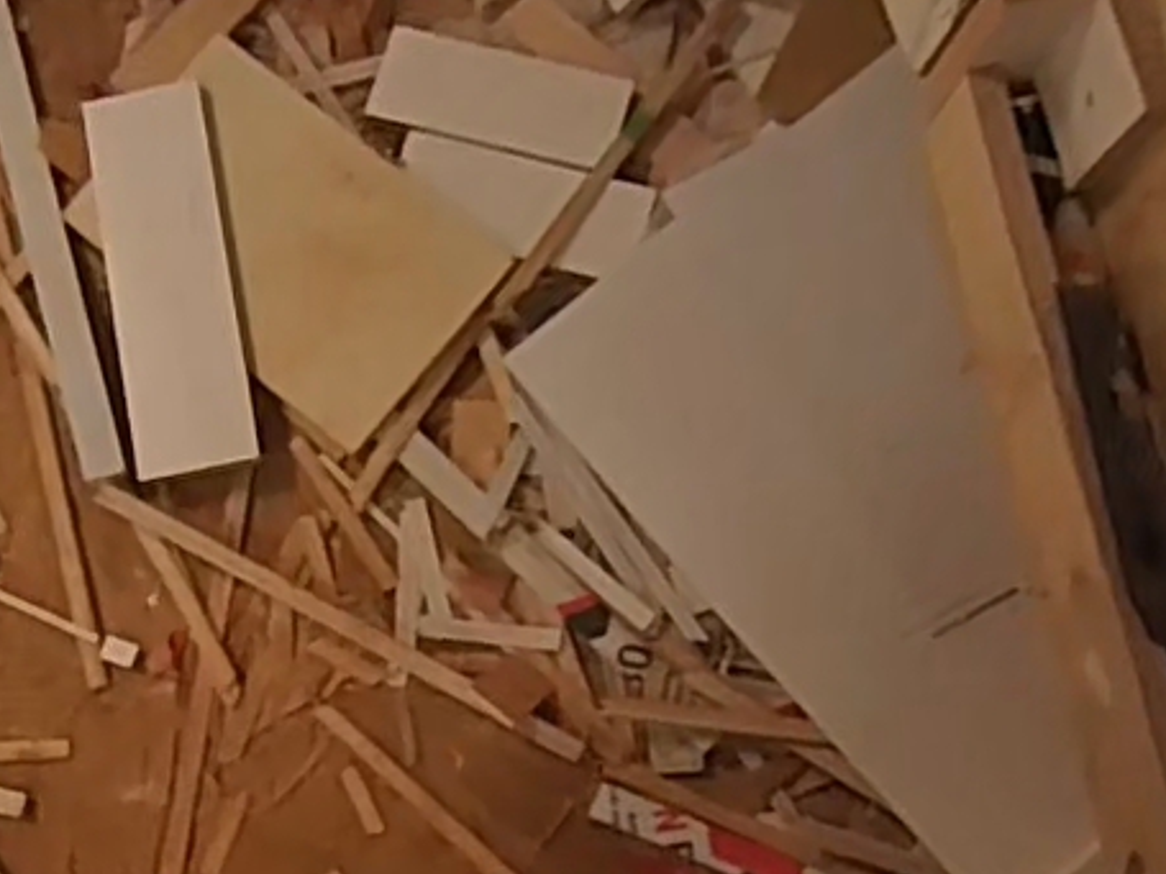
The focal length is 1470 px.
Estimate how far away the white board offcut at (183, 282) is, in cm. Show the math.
Edge pixels: (138, 91), (196, 476)
Real size ~ 34.9 cm
Apparent size = sqrt((196 - 138)**2 + (476 - 91)**2) = 389 px
Distance = focal length * real size / apparent size = 1470 * 34.9 / 389 = 131.9 cm
